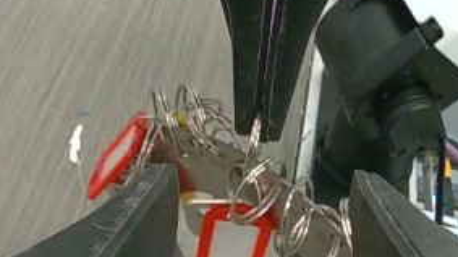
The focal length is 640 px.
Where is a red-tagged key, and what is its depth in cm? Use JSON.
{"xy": [232, 249], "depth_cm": 20.8}
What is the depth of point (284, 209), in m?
0.19
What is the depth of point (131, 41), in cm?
50.6
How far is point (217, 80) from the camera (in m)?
0.49
